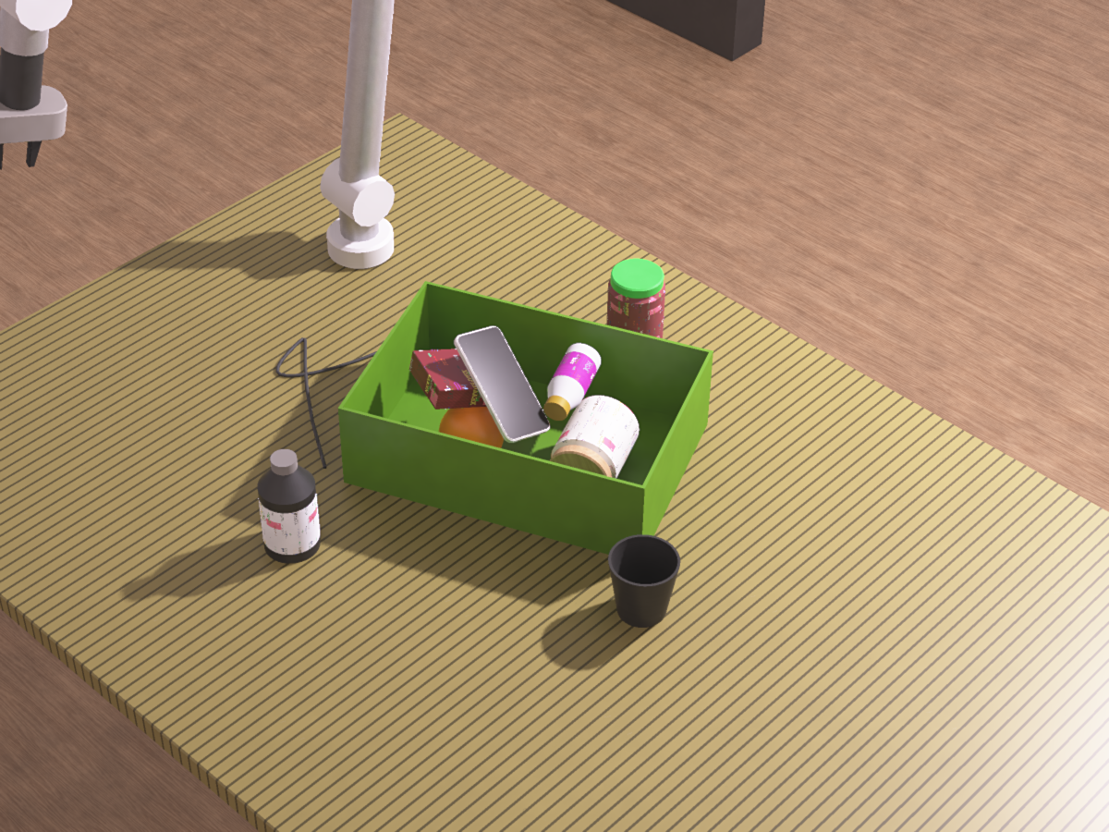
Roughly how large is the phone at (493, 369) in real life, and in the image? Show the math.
True size ≈ 14.6 cm
Edges: (474, 331), (529, 437)
Size in the image = √((529 − 474)² + (437 − 331)²) = 119 px
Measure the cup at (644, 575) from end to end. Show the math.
True size ≈ 10.4 cm
Edges: (644, 534), (644, 627)
Size in the image = 627 − 534 = 93 px
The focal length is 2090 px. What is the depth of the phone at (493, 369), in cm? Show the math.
Distance from the camera = focal length × true size ÷ size in the image = 2090 × 14.6 ÷ 119 = 256.4 cm
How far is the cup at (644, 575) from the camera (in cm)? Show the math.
Distance from the camera = focal length × true size ÷ size in the image = 2090 × 10.4 ÷ 93 = 233.7 cm
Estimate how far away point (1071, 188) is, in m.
4.520
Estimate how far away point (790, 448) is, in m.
2.587
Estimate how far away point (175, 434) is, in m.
2.596
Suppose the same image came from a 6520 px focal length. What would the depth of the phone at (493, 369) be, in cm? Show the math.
Distance from the camera = focal length × true size ÷ size in the image = 6520 × 14.6 ÷ 119 = 799.9 cm
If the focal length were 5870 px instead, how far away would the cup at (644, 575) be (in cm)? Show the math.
Distance from the camera = focal length × true size ÷ size in the image = 5870 × 10.4 ÷ 93 = 656.4 cm
